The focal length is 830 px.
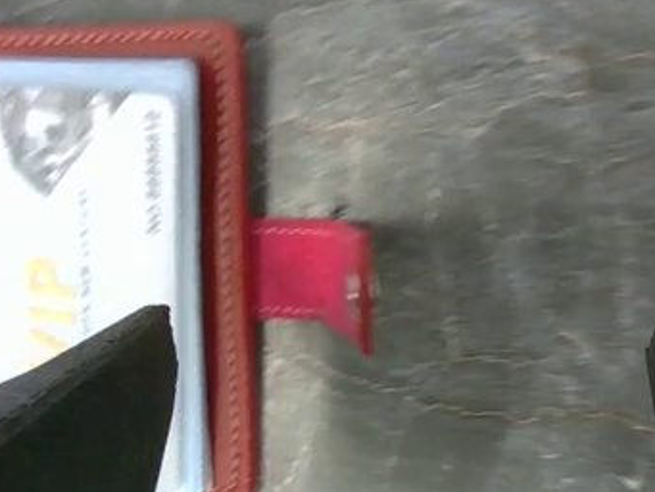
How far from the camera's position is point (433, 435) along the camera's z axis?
0.564 ft

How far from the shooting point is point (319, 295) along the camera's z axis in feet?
0.579

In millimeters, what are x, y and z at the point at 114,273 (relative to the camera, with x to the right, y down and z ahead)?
(-44, 6, 179)

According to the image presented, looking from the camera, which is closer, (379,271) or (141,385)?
(141,385)

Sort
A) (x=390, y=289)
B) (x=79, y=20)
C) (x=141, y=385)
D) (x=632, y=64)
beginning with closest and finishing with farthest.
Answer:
(x=141, y=385) < (x=632, y=64) < (x=390, y=289) < (x=79, y=20)

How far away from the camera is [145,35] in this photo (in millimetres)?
179

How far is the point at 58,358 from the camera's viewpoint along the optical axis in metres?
0.121

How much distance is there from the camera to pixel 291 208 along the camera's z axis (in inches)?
7.05

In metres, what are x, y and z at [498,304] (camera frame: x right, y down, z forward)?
(0.035, 0.012, 0.165)

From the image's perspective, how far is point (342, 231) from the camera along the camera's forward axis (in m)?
0.174

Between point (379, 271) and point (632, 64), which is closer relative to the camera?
point (632, 64)

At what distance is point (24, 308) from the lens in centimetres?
18.8

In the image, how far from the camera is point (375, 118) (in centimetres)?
17.1

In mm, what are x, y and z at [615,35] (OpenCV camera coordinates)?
(55, -40, 153)

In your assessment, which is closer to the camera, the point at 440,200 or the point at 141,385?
the point at 141,385

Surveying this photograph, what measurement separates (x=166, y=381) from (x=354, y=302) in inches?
1.76

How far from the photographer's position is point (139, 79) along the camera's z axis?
172 mm

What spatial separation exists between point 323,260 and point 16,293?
2.67 inches

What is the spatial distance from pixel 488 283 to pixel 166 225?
66 mm

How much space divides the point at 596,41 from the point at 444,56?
0.030 m

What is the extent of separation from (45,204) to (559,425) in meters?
0.116

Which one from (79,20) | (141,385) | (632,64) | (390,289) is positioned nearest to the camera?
(141,385)

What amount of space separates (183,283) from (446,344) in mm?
55
